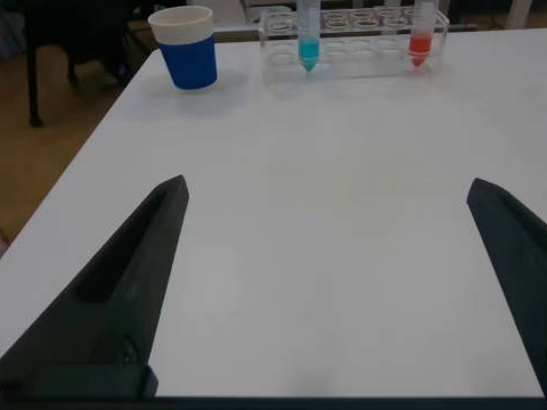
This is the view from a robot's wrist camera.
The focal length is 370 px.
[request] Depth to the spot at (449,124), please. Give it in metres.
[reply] 0.396 m.
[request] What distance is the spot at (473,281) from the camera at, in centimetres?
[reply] 25.0 cm.
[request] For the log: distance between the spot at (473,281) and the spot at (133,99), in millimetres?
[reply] 449 mm.
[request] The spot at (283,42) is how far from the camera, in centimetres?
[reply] 59.6 cm.
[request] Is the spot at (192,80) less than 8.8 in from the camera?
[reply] No.
